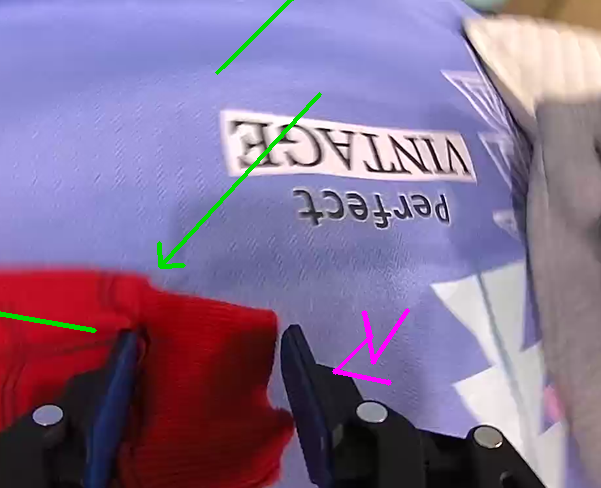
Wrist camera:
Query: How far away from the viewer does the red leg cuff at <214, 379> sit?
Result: Approximately 11.9 cm.
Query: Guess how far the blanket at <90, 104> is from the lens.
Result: It's 15.8 cm away.
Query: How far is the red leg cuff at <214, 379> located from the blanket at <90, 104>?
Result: Roughly 13.3 cm.
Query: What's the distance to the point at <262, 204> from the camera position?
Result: It's 17.2 cm away.
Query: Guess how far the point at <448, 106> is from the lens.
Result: I'd say 26.8 cm.
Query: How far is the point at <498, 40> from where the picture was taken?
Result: About 29.4 cm.
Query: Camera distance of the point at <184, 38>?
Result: 19.3 cm, roughly.
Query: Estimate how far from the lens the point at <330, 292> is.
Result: Looks like 16.6 cm.
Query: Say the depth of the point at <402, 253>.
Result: 19.4 cm from the camera.
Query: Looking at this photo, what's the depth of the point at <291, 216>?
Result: It's about 17.6 cm away.
